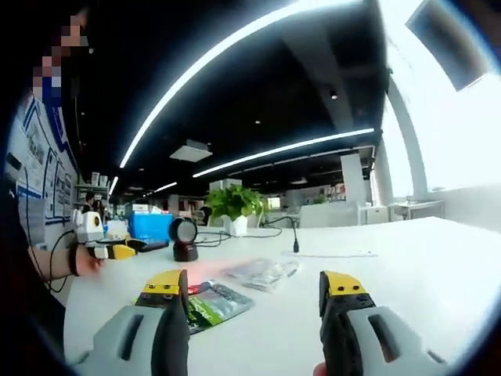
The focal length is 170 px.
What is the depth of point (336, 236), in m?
0.637
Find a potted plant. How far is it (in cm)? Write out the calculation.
Position in the image: (233, 205)
Opposite edges: (213, 190), (247, 216)
Size in the image = sqrt((247 - 213)**2 + (216 - 190)**2) = 43 px
Real size ~ 25.0 cm
Depth = focal length * real size / size in the image = 170 * 25.0 / 43 = 98.8 cm
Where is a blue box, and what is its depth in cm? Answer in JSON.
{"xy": [150, 225], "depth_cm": 64.0}
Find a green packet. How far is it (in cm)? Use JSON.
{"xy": [210, 303], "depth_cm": 19.9}
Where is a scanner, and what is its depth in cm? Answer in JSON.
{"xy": [185, 237], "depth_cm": 44.6}
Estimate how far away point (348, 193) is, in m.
4.755
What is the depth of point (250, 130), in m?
3.526
